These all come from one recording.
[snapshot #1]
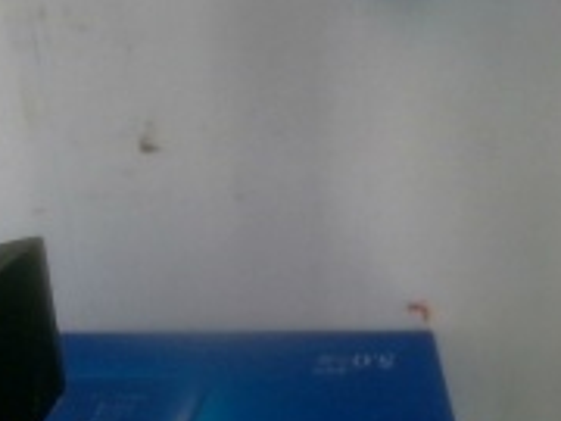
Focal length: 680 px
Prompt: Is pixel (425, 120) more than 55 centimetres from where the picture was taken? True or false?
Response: false

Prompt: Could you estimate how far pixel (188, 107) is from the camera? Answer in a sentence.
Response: From the look of it, pixel (188, 107) is 27.8 centimetres from the camera.

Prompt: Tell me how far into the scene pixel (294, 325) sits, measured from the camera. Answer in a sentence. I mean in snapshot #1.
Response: In camera coordinates, pixel (294, 325) has a depth of 30.1 centimetres.

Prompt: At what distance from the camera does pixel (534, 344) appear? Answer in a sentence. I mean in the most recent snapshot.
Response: The image puts pixel (534, 344) at a depth of 29.4 centimetres.

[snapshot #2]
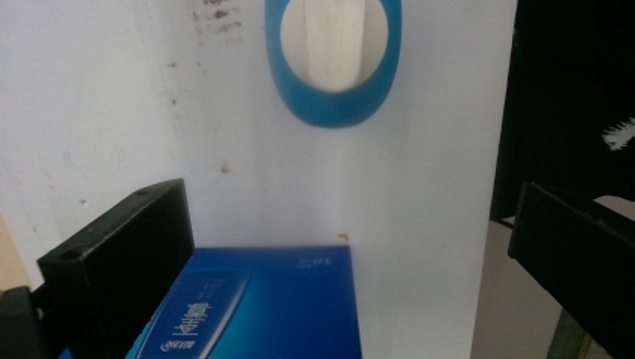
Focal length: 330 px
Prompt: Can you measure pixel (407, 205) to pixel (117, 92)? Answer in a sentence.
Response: Going straight from pixel (407, 205) to pixel (117, 92) covers 28.9 centimetres.

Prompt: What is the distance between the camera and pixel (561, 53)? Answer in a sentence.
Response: The image puts pixel (561, 53) at a depth of 27.4 centimetres.

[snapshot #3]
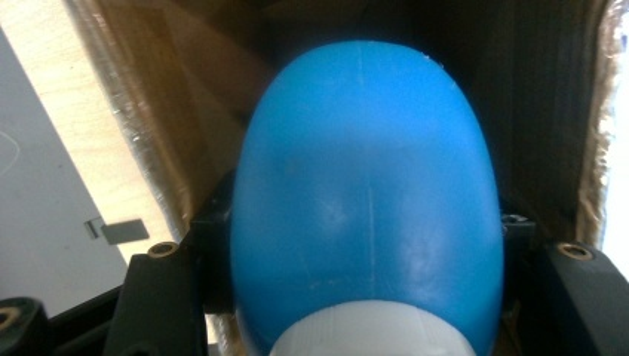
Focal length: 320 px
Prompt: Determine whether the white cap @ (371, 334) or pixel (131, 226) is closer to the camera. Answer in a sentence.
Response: Between the white cap @ (371, 334) and pixel (131, 226), the lens is nearest to the white cap @ (371, 334).

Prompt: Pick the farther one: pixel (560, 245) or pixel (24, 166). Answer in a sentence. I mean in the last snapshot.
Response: Ranking pixel (560, 245) and pixel (24, 166) by depth, the farther comes out as pixel (24, 166).

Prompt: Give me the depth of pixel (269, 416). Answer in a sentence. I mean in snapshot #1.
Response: The image puts pixel (269, 416) at a depth of 23.8 centimetres.

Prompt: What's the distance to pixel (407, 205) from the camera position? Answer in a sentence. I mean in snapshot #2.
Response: The camera sees pixel (407, 205) at a depth of 31.9 centimetres.

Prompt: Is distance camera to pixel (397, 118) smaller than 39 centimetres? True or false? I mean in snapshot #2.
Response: true

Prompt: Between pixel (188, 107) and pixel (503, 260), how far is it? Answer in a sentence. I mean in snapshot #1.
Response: Measured in 3D, the distance from pixel (503, 260) to pixel (188, 107) is 14.6 centimetres.

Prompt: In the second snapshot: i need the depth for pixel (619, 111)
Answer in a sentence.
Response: Measured from the camera, pixel (619, 111) is 29.4 centimetres away.

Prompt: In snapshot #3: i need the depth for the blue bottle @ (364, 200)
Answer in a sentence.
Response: Along the camera's viewing axis, the blue bottle @ (364, 200) is 6.7 centimetres out.

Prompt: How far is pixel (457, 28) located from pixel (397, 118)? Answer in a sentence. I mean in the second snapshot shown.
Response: Measured point to point, pixel (457, 28) and pixel (397, 118) are 8.6 centimetres apart.

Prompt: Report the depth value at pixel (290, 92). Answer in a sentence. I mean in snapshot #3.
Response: The z-distance from the camera to pixel (290, 92) is 7.7 centimetres.

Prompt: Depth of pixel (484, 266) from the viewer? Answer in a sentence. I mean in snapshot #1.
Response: Pixel (484, 266) lies at roughly 28.6 centimetres from the camera.

